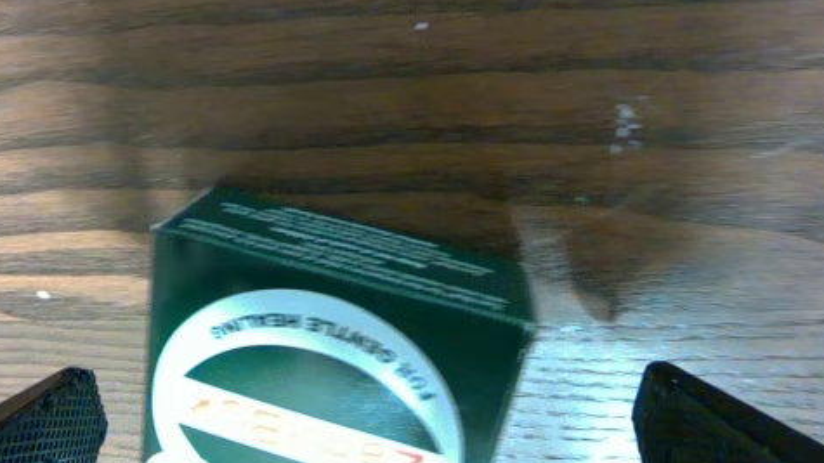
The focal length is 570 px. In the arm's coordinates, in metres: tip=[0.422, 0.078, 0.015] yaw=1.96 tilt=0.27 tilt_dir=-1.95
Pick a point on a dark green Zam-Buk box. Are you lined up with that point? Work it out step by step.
Dark green Zam-Buk box: at (340, 330)
Going straight down, the gripper lands at: (349, 395)
Gap right in the picture: about -0.001 m
Gap up in the picture: about 0.012 m
Picture right, in the arm's axes = (cos(yaw), sin(yaw)) = (cos(1.96), sin(1.96)) = (-0.379, 0.925)
Picture up, in the arm's axes = (-sin(yaw), cos(yaw)) = (-0.925, -0.379)
Move = gap right * picture right + gap up * picture up = -0.001 * (-0.379, 0.925) + 0.012 * (-0.925, -0.379) = (-0.011, -0.005) m
New position = tip + move = (0.422, 0.078) + (-0.011, -0.005) = (0.411, 0.073) m
Length of the move = sqrt((-0.011)^2 + (-0.005)^2) = 0.012 m
Lined up (within 0.02 m)? 0.012 < 0.02, so yes
